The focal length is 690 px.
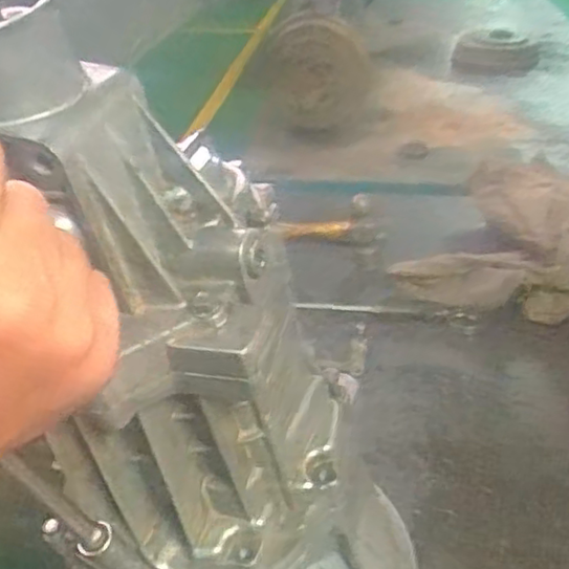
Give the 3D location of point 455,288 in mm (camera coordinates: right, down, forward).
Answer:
(251, 7, 1023)

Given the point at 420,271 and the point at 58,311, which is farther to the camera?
the point at 420,271

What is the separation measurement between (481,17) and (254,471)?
2.232 m

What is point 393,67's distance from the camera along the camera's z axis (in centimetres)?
193.1

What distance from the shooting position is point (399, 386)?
89.6cm

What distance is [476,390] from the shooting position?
887 millimetres

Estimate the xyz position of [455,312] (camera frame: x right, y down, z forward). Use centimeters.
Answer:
(24.8, 4.2, 100.6)

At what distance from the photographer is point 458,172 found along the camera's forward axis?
1.365m

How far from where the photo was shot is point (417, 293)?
1033mm

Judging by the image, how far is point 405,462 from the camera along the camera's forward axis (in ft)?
2.607

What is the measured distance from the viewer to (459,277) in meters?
1.025

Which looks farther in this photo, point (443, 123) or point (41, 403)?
point (443, 123)

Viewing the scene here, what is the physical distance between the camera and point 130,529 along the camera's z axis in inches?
16.71

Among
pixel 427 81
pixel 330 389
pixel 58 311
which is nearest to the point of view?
pixel 58 311

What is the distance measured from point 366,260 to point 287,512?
2.398ft

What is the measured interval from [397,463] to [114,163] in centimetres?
57.3

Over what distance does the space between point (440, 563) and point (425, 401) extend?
0.764 feet

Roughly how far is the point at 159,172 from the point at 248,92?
1311 millimetres

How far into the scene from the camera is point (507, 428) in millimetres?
832

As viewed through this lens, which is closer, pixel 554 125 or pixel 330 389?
pixel 330 389

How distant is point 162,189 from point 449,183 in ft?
3.495

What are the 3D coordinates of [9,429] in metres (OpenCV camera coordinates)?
(-0.091, 0.048, 0.227)

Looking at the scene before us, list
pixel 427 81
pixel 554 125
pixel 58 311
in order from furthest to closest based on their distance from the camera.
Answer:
pixel 427 81 → pixel 554 125 → pixel 58 311
